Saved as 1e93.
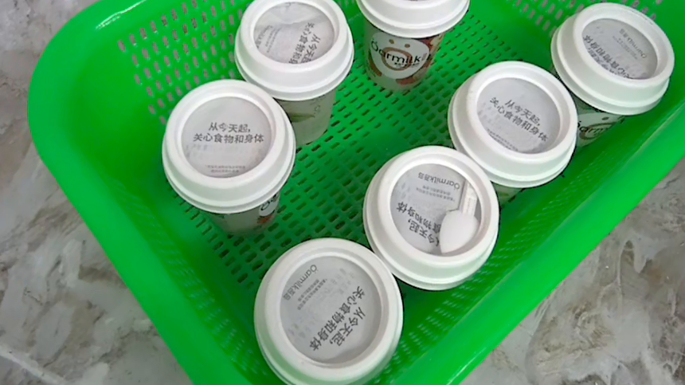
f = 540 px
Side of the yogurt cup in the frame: left.
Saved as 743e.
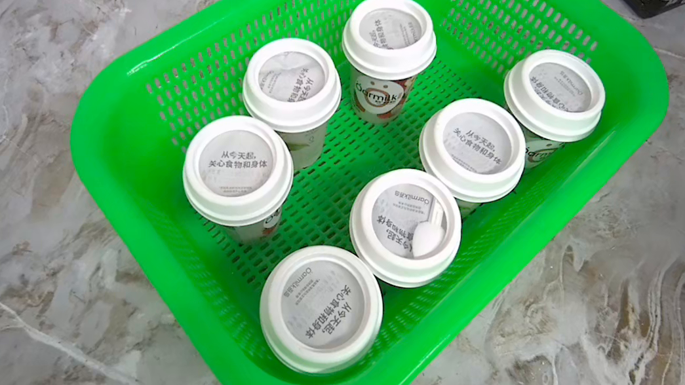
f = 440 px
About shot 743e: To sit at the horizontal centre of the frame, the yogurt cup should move right.
